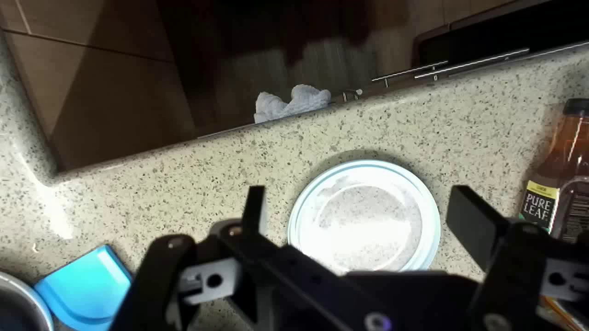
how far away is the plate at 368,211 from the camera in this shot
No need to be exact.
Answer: The camera is 42cm from the plate at 368,211.
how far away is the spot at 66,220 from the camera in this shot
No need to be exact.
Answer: The camera is 42cm from the spot at 66,220.
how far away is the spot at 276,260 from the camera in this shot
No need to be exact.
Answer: The camera is 9cm from the spot at 276,260.
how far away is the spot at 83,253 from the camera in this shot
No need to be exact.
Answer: The camera is 43cm from the spot at 83,253.
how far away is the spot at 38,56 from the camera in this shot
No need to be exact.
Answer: The camera is 47cm from the spot at 38,56.
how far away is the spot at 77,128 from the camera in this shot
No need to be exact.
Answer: The camera is 50cm from the spot at 77,128.
